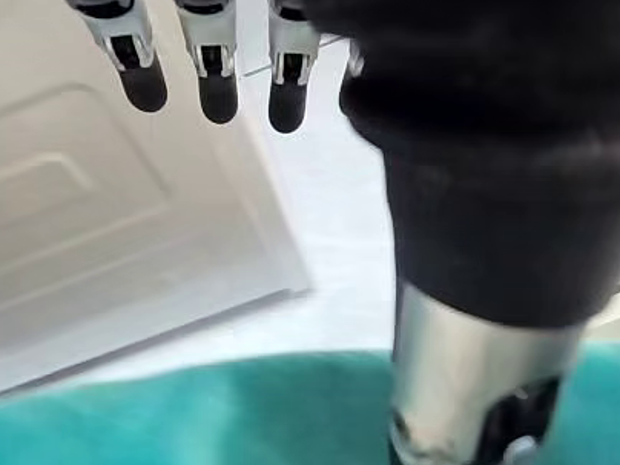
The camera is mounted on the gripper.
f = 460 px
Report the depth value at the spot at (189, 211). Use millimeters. approx. 338 millimeters
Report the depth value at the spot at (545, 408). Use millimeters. approx. 76 millimeters
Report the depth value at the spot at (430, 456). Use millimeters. approx. 90 millimeters
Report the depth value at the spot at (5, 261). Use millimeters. approx. 326 millimeters
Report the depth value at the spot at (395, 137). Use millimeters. approx. 60 millimeters
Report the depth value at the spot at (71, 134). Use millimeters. approx. 252 millimeters
